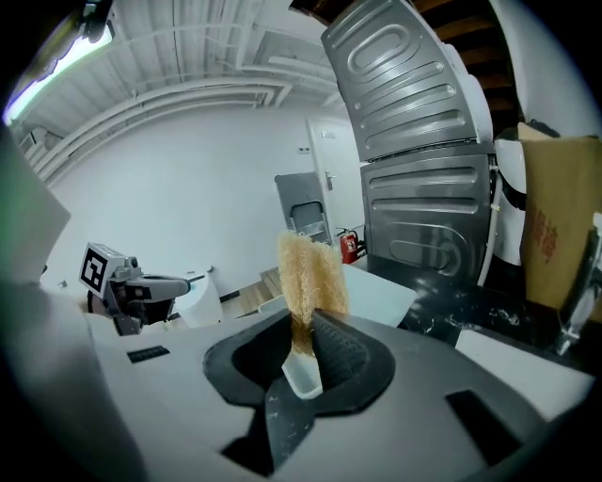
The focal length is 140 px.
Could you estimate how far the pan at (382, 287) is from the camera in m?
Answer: Looks like 0.22 m.
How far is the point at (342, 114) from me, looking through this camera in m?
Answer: It's about 2.24 m away.
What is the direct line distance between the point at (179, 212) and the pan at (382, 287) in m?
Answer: I'd say 2.04 m.
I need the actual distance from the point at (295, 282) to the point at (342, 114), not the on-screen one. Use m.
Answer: roughly 3.40 m
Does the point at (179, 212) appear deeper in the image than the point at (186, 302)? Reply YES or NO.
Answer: YES
